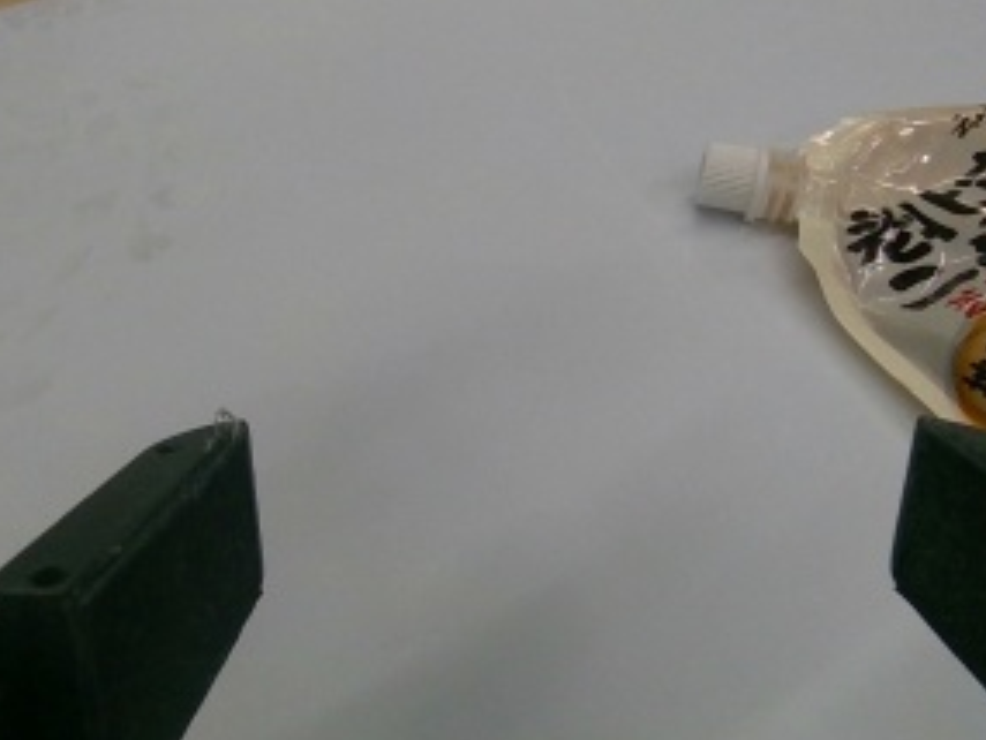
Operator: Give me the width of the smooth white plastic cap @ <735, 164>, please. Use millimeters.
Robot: 17 mm.
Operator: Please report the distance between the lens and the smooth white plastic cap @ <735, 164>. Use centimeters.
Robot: 20.2 cm.
